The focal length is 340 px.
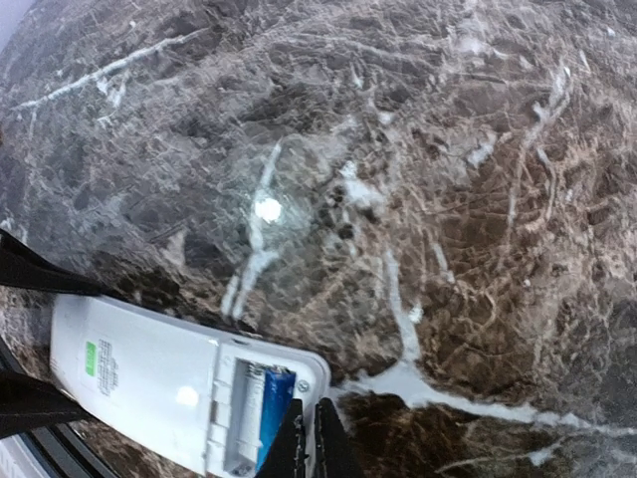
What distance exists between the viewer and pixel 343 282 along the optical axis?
0.114 meters

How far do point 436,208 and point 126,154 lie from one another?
0.153m

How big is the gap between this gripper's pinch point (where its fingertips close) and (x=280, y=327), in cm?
3.4

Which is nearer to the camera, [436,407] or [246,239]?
[436,407]

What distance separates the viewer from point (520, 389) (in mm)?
89

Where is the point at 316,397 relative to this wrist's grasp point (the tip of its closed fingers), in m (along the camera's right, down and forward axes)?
(0.002, -0.003, 0.004)

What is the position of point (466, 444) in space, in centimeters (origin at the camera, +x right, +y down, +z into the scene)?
(5.2, 6.7, 9.0)

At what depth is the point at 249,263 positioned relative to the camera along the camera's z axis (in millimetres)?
126

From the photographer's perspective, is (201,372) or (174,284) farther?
(174,284)

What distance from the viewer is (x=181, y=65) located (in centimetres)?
16.1

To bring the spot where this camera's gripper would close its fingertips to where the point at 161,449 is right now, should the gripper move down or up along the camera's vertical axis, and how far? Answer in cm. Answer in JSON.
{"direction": "down", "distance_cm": 2.7}

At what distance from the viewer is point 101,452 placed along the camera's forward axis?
13.4 cm

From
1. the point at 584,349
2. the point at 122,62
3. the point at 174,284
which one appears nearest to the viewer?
the point at 584,349

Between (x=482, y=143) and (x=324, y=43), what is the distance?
0.266ft

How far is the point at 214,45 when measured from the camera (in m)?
0.156

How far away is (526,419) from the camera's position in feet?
0.281

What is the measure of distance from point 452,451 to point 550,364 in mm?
43

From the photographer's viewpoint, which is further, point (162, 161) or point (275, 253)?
point (162, 161)

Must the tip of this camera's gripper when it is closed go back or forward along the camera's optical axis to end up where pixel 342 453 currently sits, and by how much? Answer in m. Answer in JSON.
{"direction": "back", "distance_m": 0.029}

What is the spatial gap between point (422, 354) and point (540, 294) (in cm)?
4.4

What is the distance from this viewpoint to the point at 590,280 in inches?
3.43

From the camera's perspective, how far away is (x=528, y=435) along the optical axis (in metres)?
0.084

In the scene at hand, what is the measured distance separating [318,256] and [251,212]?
3.2cm

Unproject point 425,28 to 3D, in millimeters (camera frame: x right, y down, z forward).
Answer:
(50, -91, 122)

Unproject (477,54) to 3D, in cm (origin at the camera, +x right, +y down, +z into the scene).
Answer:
(6.8, -7.5, 11.3)

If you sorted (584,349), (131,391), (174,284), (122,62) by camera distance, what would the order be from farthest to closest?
(122,62) → (174,284) → (131,391) → (584,349)

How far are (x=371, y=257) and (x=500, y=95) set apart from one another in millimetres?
80
